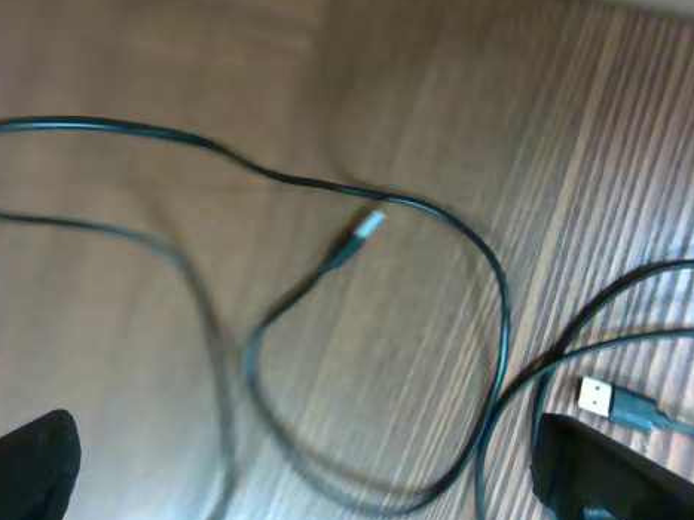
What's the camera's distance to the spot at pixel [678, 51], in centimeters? 20.5
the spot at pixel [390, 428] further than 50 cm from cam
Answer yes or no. no
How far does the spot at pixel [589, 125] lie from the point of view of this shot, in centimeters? 20.7
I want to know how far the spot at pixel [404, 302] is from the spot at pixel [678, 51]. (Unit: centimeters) 15.1
